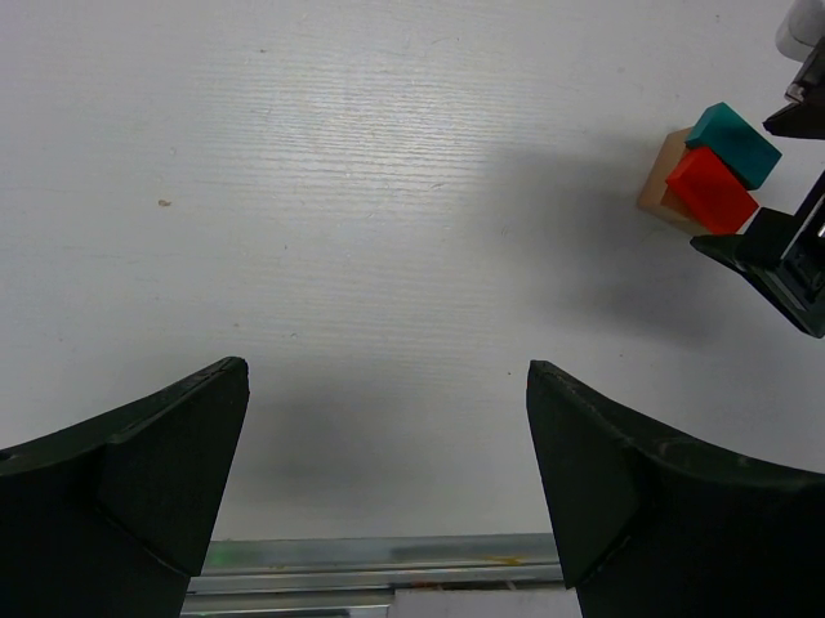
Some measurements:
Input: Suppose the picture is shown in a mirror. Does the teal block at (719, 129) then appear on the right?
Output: no
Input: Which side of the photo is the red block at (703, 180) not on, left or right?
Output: left
